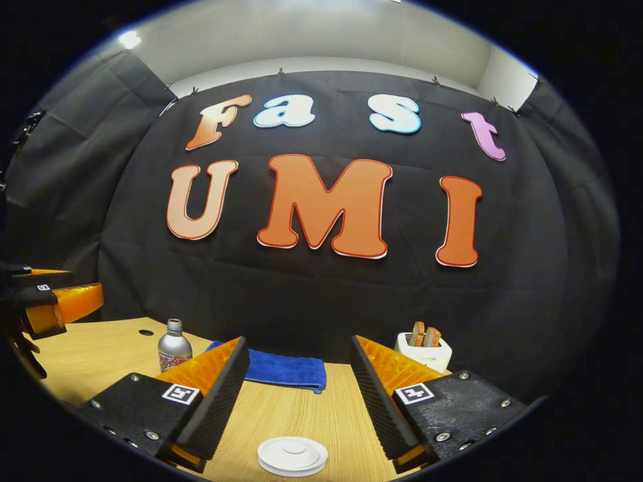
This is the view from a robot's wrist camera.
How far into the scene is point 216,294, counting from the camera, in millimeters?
562 mm
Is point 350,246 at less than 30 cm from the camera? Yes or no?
no
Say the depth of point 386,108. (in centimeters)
60.6 cm
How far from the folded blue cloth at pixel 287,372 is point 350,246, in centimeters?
41.0 cm
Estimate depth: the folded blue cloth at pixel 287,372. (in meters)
0.438 m
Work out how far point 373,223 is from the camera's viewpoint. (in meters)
0.549 m
